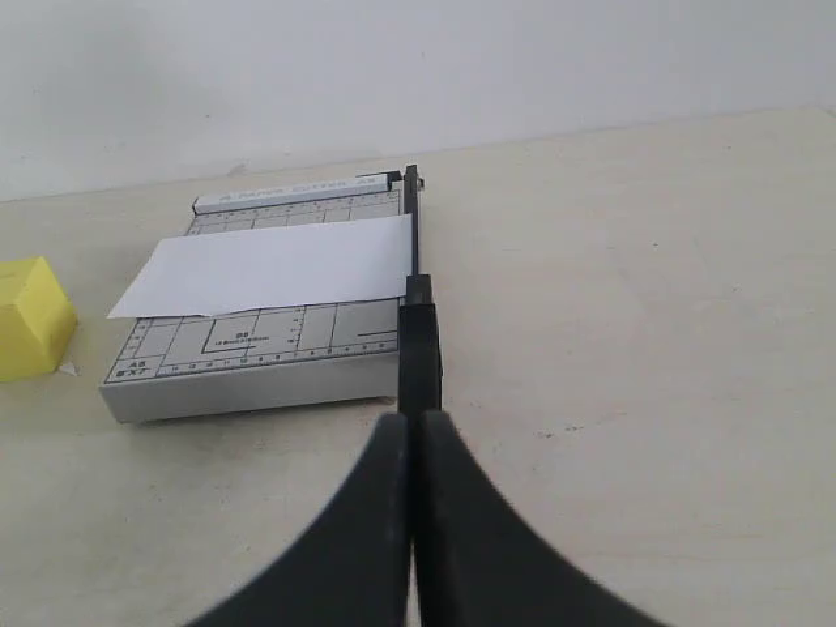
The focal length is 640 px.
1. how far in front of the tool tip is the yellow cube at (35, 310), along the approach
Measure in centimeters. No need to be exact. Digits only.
31
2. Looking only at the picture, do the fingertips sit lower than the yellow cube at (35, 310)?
yes
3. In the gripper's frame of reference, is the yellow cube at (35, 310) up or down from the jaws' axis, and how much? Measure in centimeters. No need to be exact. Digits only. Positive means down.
10
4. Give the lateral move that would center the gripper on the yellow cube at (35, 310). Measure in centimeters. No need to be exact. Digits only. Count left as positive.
26
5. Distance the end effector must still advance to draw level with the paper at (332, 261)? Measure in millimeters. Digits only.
326
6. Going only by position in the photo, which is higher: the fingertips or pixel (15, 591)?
the fingertips
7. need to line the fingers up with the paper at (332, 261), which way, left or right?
left
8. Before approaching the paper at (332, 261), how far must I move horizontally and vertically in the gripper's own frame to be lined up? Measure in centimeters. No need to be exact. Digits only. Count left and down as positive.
(5, 7)
